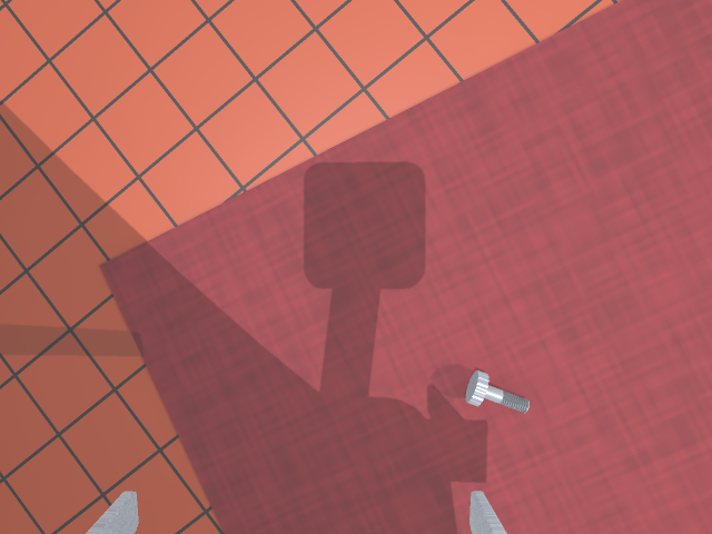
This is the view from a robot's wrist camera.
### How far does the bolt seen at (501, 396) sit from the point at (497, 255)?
approximately 61mm

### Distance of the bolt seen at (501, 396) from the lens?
approximately 190mm

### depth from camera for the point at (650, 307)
approximately 195mm

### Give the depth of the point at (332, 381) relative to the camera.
approximately 206mm

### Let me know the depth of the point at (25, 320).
approximately 219mm

